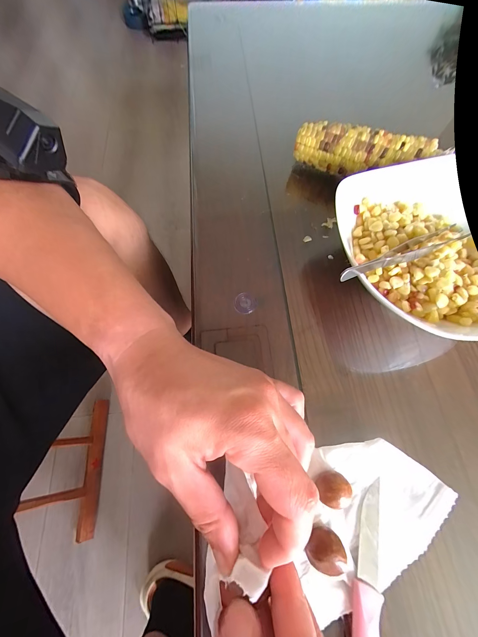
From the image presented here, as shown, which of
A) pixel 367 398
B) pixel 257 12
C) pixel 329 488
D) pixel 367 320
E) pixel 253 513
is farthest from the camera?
pixel 257 12

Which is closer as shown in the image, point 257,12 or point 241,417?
point 241,417

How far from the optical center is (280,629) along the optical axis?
11.3 centimetres

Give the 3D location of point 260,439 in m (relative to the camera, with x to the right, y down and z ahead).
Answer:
(0.010, 0.057, 0.118)

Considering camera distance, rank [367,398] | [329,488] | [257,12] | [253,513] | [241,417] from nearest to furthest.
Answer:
[241,417] → [253,513] → [329,488] → [367,398] → [257,12]

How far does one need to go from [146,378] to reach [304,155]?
0.31 metres

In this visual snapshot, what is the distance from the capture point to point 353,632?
0.507 ft

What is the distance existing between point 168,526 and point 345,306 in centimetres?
65.4

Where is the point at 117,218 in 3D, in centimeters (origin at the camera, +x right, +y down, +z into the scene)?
(-12.8, -10.5, 26.2)

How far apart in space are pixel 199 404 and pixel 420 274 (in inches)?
8.49

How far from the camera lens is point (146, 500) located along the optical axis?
618 millimetres

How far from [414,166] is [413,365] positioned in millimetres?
199

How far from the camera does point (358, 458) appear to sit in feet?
0.62

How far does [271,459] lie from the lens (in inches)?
4.59

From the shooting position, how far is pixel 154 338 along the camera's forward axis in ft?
0.50

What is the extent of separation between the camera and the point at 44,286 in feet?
0.54

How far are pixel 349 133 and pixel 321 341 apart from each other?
230 millimetres

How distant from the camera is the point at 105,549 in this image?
1.868ft

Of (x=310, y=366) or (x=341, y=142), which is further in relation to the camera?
(x=341, y=142)

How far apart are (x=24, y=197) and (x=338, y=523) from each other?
309mm

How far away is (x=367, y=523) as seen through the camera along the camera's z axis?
176mm

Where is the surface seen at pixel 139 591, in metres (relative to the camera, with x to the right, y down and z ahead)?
(-0.208, 0.572, 0.523)
